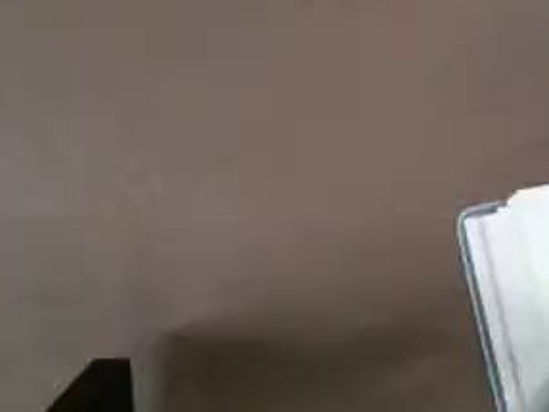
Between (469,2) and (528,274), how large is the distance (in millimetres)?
56

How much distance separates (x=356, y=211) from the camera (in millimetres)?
155

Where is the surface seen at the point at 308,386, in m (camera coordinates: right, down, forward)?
(0.008, 0.038, 0.162)

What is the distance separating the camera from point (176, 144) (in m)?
0.164

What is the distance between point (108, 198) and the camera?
16.9 cm

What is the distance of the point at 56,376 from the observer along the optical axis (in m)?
0.176

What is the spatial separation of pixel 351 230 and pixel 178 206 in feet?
0.123

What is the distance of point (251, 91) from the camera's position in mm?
158

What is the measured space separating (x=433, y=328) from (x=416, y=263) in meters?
0.014

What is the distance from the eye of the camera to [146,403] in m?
0.172

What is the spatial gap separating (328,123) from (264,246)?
2.9cm

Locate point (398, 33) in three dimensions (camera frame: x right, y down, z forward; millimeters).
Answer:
(25, -35, 148)

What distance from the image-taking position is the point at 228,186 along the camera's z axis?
0.162m

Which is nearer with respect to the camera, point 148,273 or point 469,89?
point 469,89

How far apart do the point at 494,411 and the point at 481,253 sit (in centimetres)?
3.3

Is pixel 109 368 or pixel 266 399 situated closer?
pixel 109 368

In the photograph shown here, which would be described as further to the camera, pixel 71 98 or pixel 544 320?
pixel 71 98

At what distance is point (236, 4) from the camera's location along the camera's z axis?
0.157 meters

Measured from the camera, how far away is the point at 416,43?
148 millimetres

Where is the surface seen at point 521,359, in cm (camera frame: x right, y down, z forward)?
(4.9, 3.1, 14.6)
